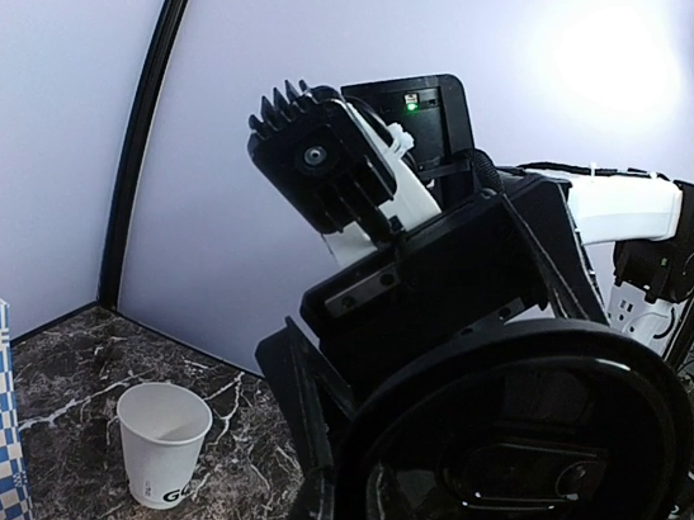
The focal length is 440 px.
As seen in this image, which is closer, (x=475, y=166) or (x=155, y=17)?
(x=475, y=166)

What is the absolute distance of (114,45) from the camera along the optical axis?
550 mm

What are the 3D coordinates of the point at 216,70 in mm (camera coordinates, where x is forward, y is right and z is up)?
(655, -217, 315)

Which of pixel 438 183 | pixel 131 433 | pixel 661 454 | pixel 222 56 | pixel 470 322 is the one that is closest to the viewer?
pixel 661 454

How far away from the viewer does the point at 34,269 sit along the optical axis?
1.781 ft

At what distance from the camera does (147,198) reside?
2.352 feet

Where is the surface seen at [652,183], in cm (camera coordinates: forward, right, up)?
(31.3, 26.8, 6.6)

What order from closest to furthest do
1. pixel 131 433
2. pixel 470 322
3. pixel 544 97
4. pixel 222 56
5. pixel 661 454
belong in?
pixel 661 454 < pixel 470 322 < pixel 131 433 < pixel 544 97 < pixel 222 56

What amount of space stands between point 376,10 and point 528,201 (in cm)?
57.1

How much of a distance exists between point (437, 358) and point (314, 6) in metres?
0.679

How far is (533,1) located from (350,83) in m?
0.322

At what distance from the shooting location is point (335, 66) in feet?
2.050

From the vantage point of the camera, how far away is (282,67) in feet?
2.092

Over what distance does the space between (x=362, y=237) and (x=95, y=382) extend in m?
0.492

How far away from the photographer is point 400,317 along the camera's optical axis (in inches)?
7.11

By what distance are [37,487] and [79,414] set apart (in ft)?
0.426

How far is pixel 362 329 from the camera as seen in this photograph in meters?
0.184

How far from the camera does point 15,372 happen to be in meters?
0.441

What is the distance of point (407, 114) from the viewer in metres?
0.221

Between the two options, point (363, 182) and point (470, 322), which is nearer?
point (363, 182)

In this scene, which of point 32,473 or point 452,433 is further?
point 32,473

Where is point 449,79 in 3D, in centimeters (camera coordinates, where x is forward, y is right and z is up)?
(23.2, 6.0, 10.4)

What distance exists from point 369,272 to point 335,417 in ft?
0.203
